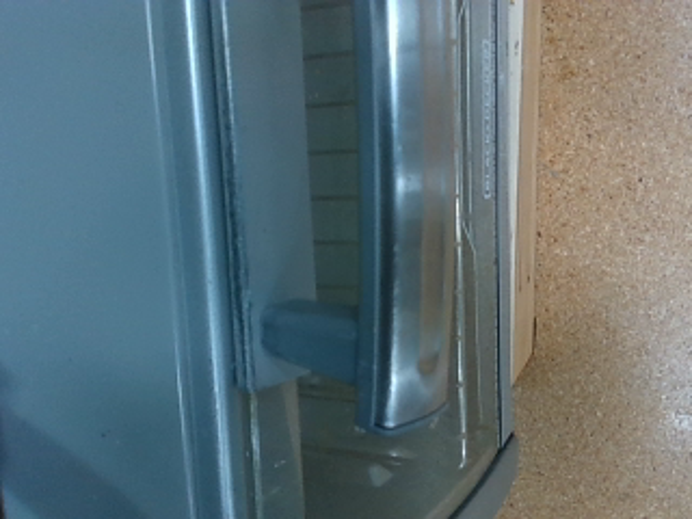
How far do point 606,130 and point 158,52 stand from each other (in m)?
0.261

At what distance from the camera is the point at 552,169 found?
35.6 centimetres

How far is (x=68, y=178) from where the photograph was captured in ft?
0.534

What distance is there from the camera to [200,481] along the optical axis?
0.163 metres

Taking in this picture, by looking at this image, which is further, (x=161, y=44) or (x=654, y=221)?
(x=654, y=221)

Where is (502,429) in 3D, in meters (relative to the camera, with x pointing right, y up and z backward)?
(0.065, -0.077, -0.299)

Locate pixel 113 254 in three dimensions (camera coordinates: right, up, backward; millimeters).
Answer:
(-59, 1, -161)

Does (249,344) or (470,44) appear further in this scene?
(470,44)

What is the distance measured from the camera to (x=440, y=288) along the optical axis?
129mm

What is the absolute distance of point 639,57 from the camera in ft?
1.092

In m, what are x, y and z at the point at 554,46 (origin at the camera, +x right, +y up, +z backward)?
(0.103, 0.110, -0.347)

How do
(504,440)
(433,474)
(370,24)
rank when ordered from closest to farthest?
1. (370,24)
2. (433,474)
3. (504,440)

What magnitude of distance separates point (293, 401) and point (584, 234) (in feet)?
0.765

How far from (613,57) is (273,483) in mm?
276

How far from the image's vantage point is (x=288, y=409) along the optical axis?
0.563ft

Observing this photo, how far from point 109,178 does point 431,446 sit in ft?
0.551

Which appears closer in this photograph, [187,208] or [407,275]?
[407,275]

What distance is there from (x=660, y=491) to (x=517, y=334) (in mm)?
122

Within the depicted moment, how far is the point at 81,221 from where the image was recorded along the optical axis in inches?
6.43

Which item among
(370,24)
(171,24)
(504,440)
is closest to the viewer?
(370,24)

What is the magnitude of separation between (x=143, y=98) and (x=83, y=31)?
0.88 inches

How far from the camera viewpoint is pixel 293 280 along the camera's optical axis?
0.163 metres

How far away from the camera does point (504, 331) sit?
30.1cm
